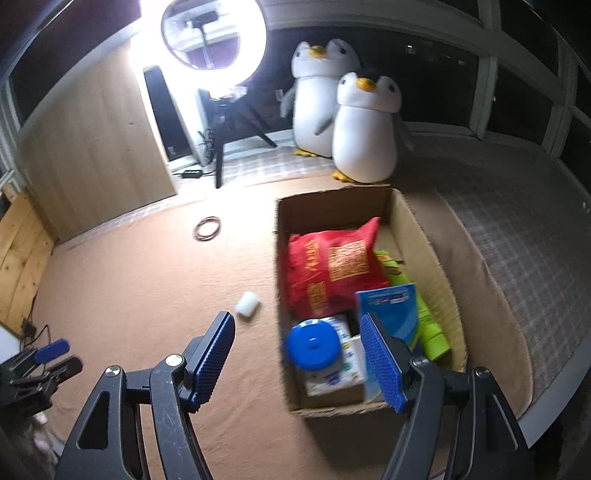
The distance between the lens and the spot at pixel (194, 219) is 15.9 in.
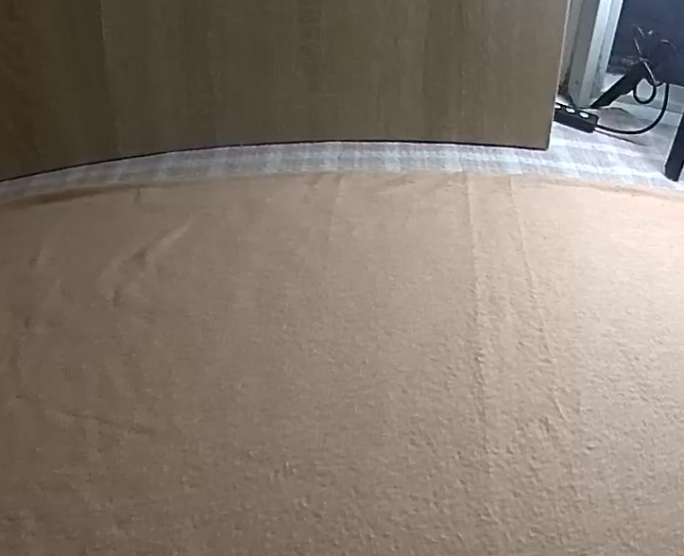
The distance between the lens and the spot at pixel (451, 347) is 12.4 in.
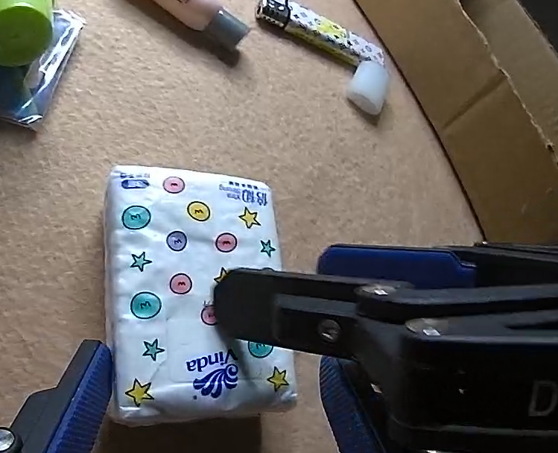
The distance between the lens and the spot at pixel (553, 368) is 2.3 in.
